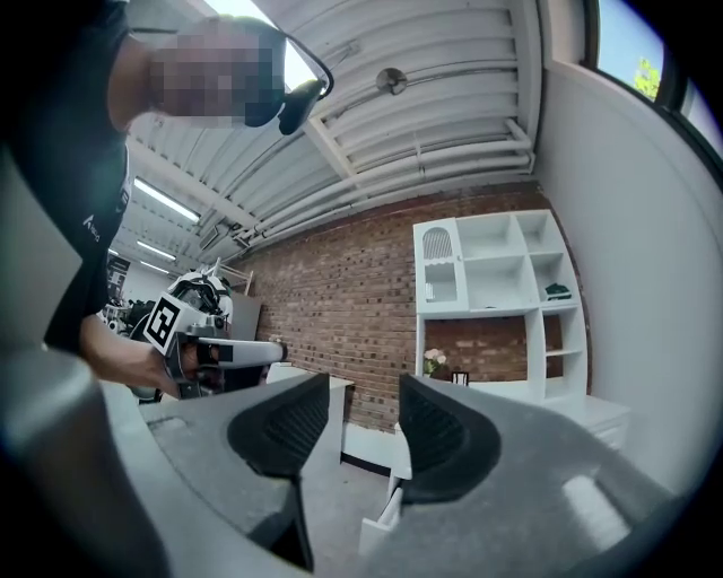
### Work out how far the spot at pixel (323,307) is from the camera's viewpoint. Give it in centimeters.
It's 182.8 cm away.

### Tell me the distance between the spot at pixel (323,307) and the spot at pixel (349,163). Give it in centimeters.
That's roughly 170.5 cm.

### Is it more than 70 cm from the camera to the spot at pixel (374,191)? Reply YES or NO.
YES

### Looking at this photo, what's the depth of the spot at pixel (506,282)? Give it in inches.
About 40.5 in.

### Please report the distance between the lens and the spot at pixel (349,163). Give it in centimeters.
Approximately 173.8 cm.

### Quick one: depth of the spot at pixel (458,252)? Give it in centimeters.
Around 101.6 cm.

